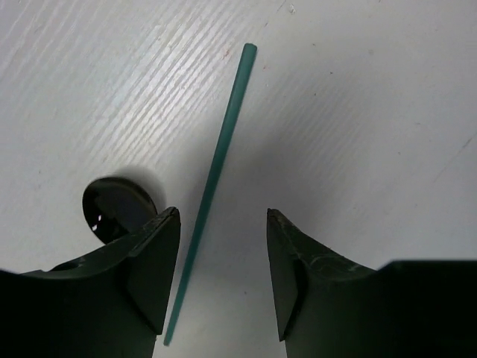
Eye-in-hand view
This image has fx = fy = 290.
Straight-line range from the fingertips to the teal chopstick: 8.6 centimetres.
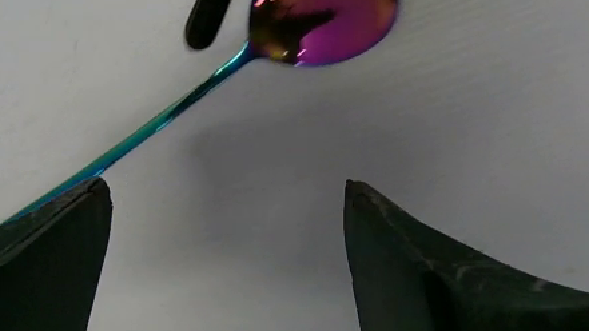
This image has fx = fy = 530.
Straight-line range from the fingertips to the iridescent spoon: 6.2 centimetres.
